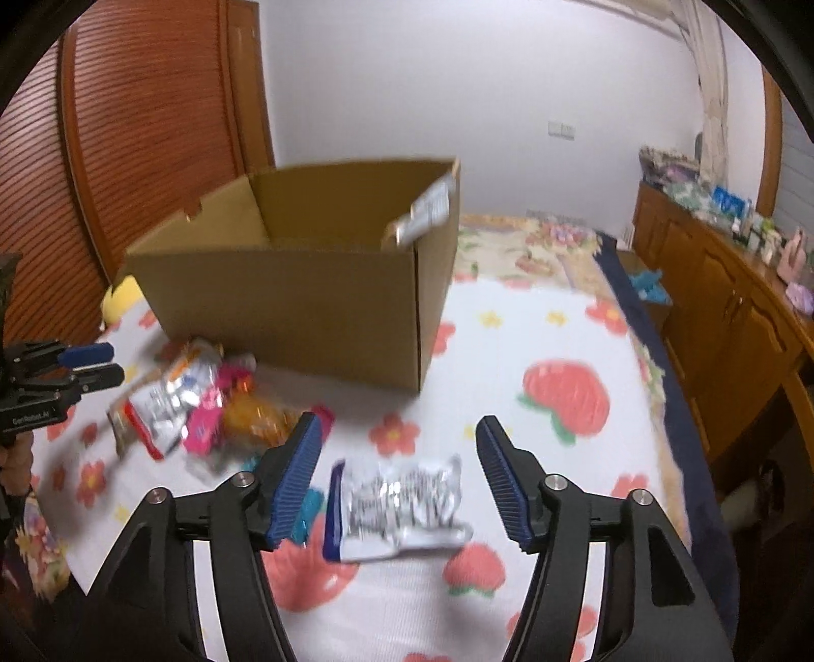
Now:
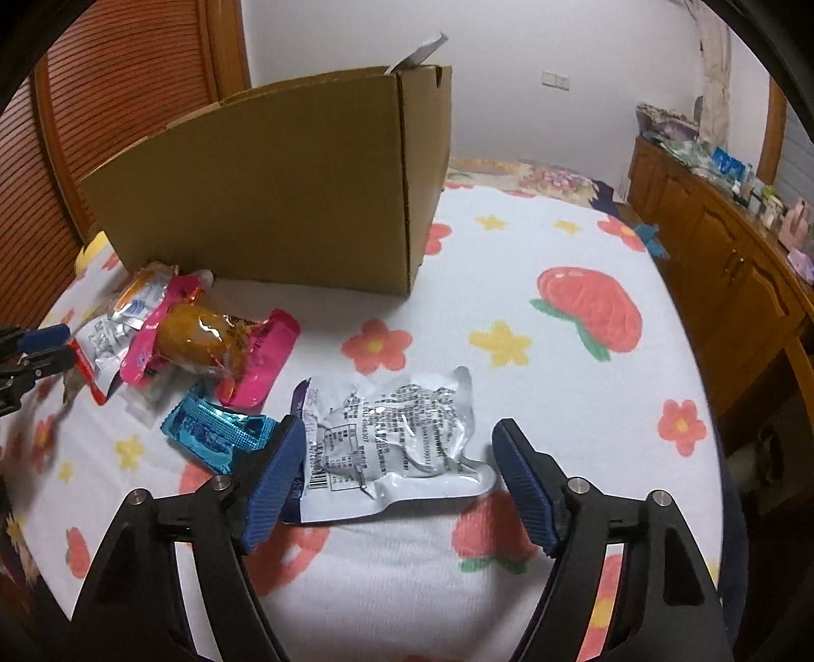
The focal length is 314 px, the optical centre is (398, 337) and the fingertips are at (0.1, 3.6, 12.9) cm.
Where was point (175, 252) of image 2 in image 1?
[218, 334]
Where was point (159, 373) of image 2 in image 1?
[219, 446]
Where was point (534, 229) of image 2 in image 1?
[527, 324]
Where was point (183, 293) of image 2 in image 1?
[234, 379]
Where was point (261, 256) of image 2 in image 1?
[299, 355]
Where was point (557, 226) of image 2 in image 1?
[547, 319]
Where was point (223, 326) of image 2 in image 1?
[278, 419]
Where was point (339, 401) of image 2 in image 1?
[368, 479]
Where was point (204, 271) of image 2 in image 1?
[248, 355]
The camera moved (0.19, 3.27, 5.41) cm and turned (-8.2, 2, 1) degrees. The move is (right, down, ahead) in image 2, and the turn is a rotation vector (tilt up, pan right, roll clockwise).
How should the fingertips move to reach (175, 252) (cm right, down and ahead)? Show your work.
In image 1: (218, 334)
Lens distortion: too large to triangulate
Depth ~ 19.4 cm
Right of the camera ~ -17.5 cm
Down from the camera ~ -6.7 cm
From the fingertips = (right, down, depth) - fingertips = (-17.5, -6.7, 19.4) - (0.1, 3.6, 12.9) = (-17.6, -10.3, 6.5) cm
Between the fingers? no
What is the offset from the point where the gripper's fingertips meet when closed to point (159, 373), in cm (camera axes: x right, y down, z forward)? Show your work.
In image 1: (219, 446)
Lens distortion: too large to triangulate
Depth ~ 14.3 cm
Right of the camera ~ -13.9 cm
Down from the camera ~ 2.1 cm
From the fingertips = (right, down, depth) - fingertips = (-13.9, 2.1, 14.3) - (0.1, 3.6, 12.9) = (-14.0, -1.5, 1.4) cm
Between the fingers? no
